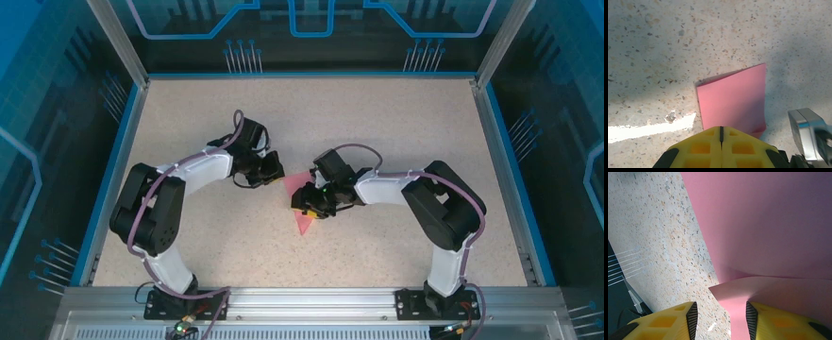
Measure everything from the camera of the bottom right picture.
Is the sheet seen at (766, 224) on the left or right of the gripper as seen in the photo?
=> right
